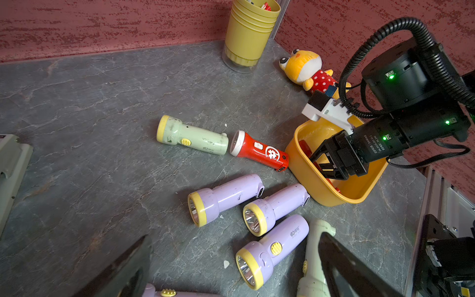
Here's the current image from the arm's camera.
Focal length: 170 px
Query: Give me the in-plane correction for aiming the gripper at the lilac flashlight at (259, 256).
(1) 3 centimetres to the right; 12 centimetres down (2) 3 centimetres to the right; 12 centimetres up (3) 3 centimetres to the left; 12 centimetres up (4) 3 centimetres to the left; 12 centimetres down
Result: 1
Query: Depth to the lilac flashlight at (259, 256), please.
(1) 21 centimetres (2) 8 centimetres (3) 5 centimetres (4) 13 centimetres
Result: 1
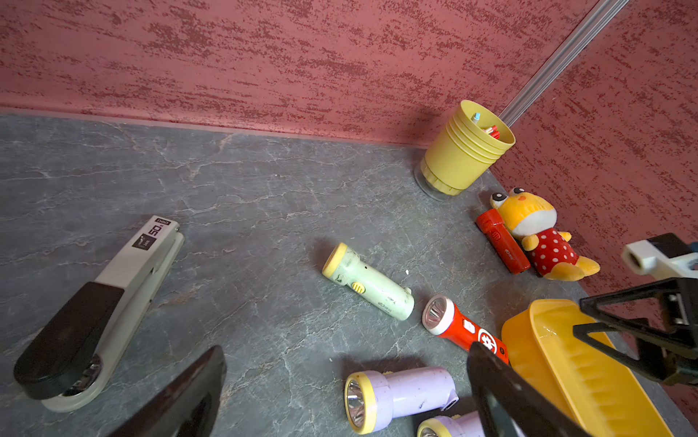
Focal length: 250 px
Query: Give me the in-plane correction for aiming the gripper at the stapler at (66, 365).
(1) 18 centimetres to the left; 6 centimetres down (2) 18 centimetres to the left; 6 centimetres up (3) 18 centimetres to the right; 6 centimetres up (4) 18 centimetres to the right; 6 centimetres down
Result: 1
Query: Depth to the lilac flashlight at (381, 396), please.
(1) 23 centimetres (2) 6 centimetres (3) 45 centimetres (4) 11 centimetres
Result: 1
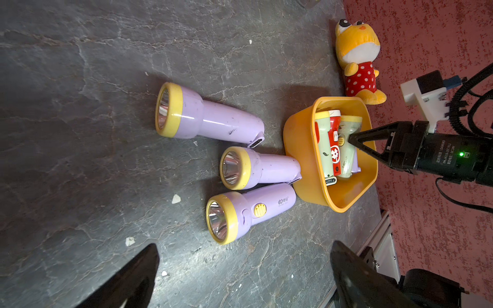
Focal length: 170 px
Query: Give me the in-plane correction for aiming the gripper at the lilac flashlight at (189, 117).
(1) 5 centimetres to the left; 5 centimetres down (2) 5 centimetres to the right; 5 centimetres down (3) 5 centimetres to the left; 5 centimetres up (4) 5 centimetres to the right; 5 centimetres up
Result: 3
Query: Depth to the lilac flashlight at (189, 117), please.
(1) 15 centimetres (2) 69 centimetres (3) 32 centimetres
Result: 1
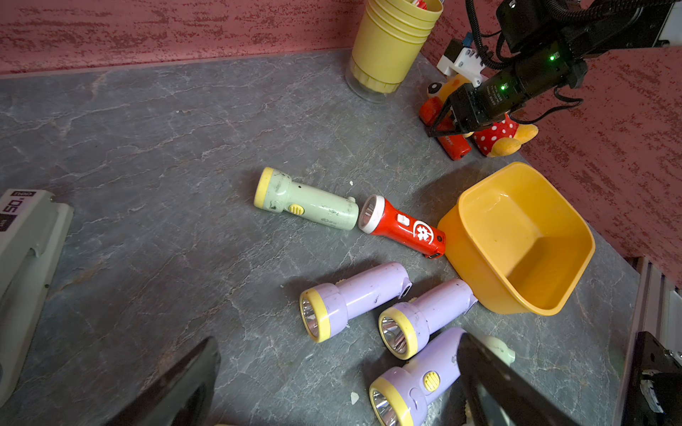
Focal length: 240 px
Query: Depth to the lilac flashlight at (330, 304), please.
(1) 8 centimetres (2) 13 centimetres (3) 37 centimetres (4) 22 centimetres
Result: 4
